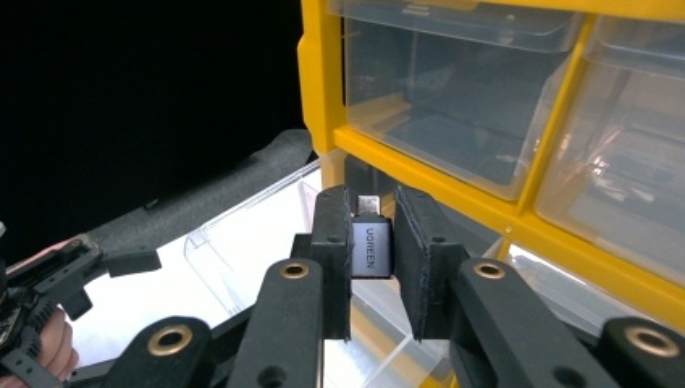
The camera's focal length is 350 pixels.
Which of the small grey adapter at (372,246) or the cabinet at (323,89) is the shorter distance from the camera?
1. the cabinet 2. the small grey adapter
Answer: 2
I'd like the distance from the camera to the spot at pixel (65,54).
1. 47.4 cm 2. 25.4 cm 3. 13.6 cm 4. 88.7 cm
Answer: 4
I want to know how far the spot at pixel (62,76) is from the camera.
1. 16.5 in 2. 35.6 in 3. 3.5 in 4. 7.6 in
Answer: 2
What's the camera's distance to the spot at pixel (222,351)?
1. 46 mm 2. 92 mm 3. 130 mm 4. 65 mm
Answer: 4
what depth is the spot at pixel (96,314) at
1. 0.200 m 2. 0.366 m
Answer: 2
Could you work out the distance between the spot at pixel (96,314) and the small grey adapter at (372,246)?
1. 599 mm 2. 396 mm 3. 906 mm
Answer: 2
